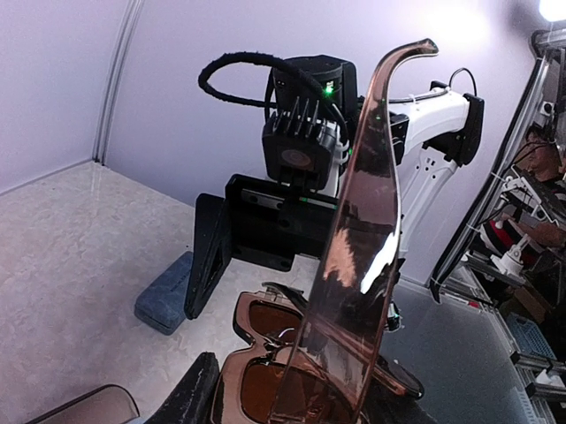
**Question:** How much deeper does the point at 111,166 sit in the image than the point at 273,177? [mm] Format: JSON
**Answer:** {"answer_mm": 658}

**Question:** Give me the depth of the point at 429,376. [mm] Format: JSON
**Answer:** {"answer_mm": 469}

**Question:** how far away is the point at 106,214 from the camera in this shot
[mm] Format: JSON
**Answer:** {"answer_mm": 570}

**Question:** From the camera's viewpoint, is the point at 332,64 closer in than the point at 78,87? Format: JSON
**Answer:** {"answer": true}

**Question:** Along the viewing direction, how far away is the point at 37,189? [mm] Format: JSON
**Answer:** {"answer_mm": 533}

